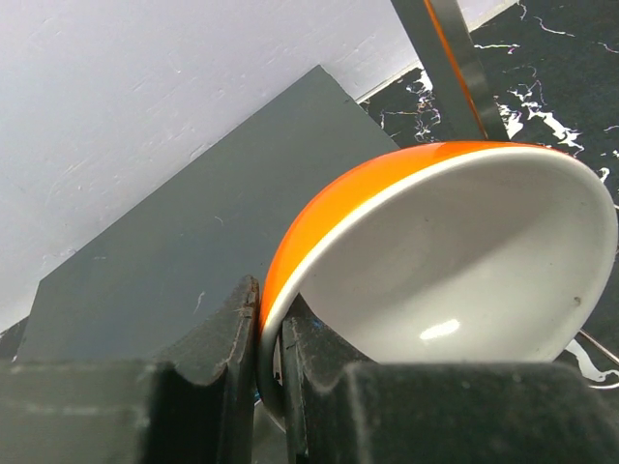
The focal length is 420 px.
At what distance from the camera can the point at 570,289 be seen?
0.150 meters

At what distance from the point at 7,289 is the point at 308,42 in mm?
544

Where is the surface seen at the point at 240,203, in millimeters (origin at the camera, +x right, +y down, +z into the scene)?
(-62, -25, 368)

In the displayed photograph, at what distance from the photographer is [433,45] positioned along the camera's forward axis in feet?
0.467

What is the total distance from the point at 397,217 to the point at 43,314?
455 mm

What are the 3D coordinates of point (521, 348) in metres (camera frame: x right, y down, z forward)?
(0.079, 0.044, 0.162)

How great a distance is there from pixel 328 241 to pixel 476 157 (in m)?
0.040

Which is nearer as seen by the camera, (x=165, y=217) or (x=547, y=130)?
(x=547, y=130)

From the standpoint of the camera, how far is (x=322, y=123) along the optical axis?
374 mm

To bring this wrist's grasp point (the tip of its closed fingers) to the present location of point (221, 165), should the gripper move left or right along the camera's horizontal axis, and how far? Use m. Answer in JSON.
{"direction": "left", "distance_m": 0.078}

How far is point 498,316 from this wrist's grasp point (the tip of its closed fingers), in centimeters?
9.0

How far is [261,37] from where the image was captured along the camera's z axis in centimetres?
42.1

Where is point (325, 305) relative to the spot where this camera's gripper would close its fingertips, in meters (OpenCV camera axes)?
(0.020, 0.009, 0.011)

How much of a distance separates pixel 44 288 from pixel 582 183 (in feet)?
1.819

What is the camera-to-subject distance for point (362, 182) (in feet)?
0.372

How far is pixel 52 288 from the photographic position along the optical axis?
18.74 inches

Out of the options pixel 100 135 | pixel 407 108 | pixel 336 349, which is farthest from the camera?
pixel 100 135

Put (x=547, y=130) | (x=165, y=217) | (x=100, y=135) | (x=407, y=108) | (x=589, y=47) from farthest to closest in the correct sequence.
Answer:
(x=100, y=135), (x=165, y=217), (x=407, y=108), (x=589, y=47), (x=547, y=130)

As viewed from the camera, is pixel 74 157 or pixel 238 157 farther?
pixel 74 157

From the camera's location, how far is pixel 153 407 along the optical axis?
30 millimetres

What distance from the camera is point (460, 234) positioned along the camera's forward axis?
164 millimetres

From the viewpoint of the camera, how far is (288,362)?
8.2 cm

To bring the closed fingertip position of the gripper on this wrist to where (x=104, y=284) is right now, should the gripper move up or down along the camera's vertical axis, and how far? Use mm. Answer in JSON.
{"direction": "down", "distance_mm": 35}

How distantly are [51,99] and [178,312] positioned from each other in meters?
0.286

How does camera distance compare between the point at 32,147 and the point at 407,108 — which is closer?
the point at 407,108

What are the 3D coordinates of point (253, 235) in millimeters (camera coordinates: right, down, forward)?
(-45, 3, 330)

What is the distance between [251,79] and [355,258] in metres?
0.342
